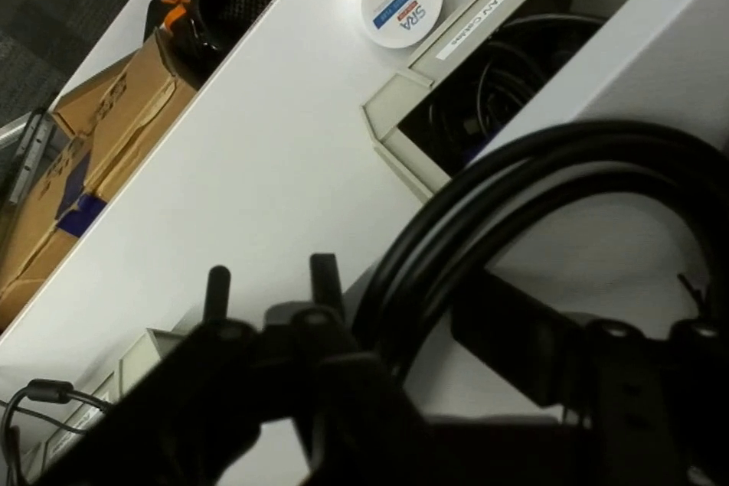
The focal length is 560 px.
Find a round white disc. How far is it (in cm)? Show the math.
Location: (405, 15)
Endpoints: (364, 18), (438, 18)
Span in pixels = 438 - 364 = 74 px
Physical span ~ 5.5 cm
Depth = focal length * physical span / span in pixels = 560 * 5.5 / 74 = 41.6 cm
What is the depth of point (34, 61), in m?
1.32
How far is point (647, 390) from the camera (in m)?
0.10
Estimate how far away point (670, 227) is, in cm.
16.6
